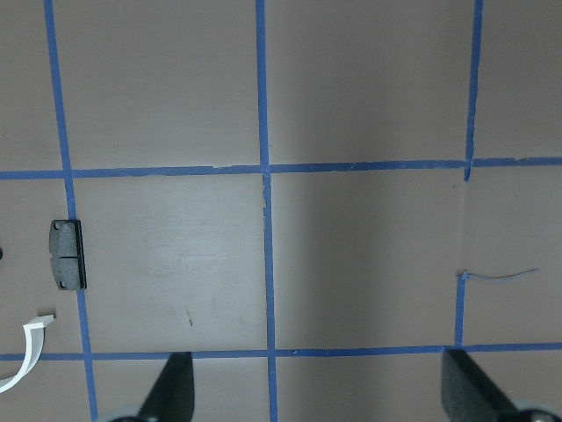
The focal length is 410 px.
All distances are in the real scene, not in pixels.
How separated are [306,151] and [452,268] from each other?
0.23m

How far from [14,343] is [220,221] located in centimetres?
31.9

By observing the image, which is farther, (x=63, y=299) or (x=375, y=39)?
(x=63, y=299)

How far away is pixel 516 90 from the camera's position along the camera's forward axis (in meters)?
0.47

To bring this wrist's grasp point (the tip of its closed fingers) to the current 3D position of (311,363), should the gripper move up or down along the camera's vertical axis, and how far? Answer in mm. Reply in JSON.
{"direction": "down", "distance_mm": 139}

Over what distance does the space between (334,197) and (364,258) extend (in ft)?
0.28

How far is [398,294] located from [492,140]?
0.712 ft

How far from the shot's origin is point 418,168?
1.594 feet

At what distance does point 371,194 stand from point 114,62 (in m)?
0.34

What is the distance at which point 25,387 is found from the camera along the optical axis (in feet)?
1.77

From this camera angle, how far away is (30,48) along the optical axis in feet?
1.53

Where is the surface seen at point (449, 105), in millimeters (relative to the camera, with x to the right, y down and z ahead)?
(193, -125, 473)

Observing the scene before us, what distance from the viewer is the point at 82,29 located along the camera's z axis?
46.3 cm

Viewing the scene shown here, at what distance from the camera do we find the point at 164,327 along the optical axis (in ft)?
1.72

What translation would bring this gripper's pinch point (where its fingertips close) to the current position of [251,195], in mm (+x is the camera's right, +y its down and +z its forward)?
(-51, -78, 334)

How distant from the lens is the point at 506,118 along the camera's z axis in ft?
1.56

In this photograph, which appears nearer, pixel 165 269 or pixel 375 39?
pixel 375 39

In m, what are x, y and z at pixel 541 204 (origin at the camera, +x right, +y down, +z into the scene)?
(0.312, -0.010, 0.492)

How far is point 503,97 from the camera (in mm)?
471

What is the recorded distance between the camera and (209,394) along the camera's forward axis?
1.771 feet

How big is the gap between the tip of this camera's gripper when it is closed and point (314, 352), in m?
0.39

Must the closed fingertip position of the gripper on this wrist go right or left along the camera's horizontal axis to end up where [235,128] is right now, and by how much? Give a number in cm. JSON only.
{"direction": "left", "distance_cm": 6.9}

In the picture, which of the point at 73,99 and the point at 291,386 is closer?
the point at 73,99

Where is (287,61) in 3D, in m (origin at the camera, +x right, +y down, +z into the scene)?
(0.005, -0.174, 0.467)

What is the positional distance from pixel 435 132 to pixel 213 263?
1.017ft
